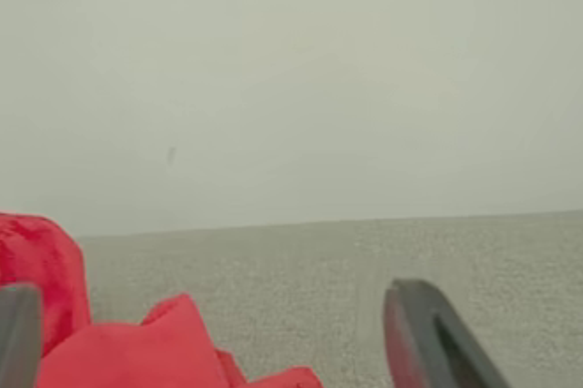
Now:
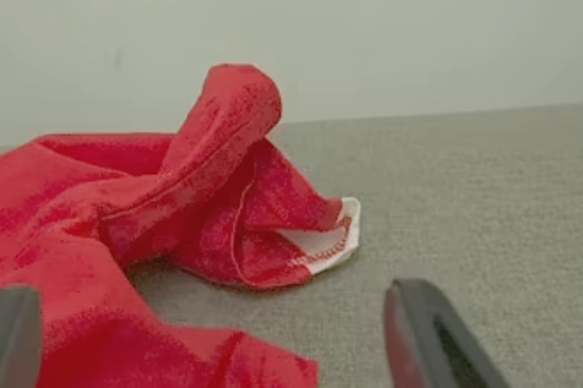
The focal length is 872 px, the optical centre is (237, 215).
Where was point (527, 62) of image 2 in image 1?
[576, 162]
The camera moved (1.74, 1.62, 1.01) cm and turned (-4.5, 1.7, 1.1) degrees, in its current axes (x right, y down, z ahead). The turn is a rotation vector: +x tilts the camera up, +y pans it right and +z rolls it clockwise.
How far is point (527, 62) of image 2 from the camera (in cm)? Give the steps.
Same point in image 1: (576, 162)
Lens distortion: small
With the camera's turn undone = (576, 162) rotated by (4.5, -1.7, -1.1) degrees = (547, 87)
Shift in y = 87 - 62 = 25 px
Pixels from centre = 87 - 215 = -128 px
Depth = (focal length * move down - pixels from centre * move ahead) / shift = (872 * 1.62 - (-128) * 1.01) / 25 = (1412.64 - (-129.28)) / 25 = 1541.92 / 25 = 61.7 cm
